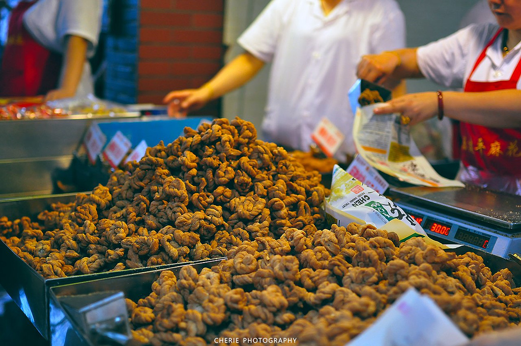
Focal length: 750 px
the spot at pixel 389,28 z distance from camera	2.0 meters
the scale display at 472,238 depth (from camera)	1.3 meters
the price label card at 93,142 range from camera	1.7 meters
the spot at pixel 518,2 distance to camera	1.4 meters
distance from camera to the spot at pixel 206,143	1.3 meters
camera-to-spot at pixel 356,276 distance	1.1 meters
